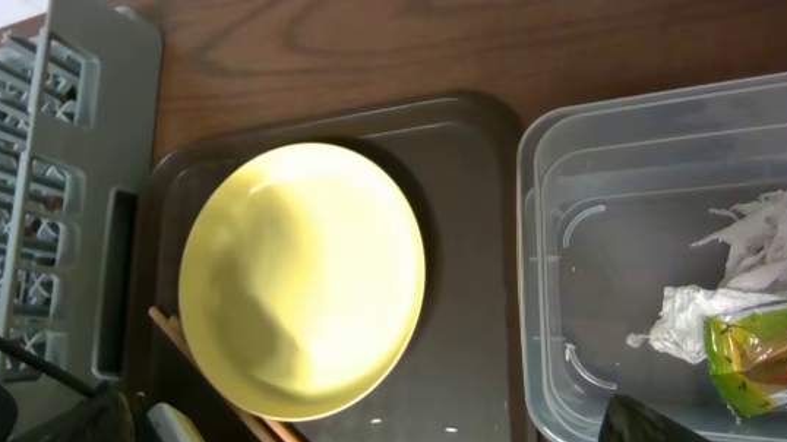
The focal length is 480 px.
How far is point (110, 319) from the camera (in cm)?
37.0
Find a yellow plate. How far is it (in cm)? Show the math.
Location: (303, 277)
Endpoints: (302, 144), (302, 419)
Apparent size = 419 - 144 = 275 px
True size: about 18.6 cm
Depth = focal length * true size / apparent size = 480 * 18.6 / 275 = 32.5 cm
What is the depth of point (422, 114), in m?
0.322
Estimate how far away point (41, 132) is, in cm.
32.9
